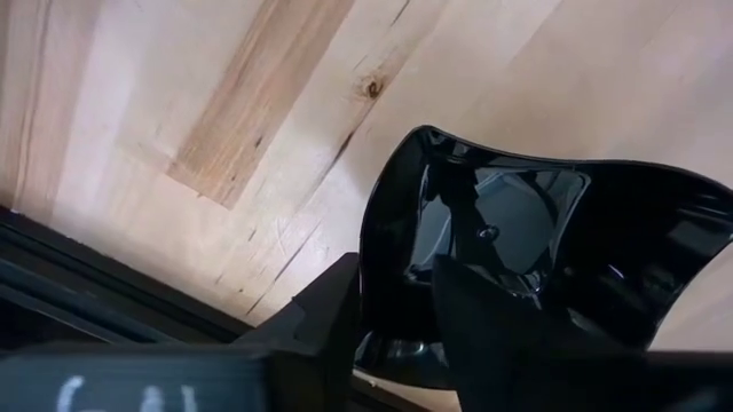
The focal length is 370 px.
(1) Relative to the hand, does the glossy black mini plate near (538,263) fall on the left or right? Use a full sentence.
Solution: To grasp the glossy black mini plate near (538,263), the jaws have to slide right.
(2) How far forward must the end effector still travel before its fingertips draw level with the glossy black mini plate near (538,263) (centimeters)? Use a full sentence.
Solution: The forward offset of the glossy black mini plate near (538,263) from the gripper's fingertips along the tool axis is 1.0 cm.
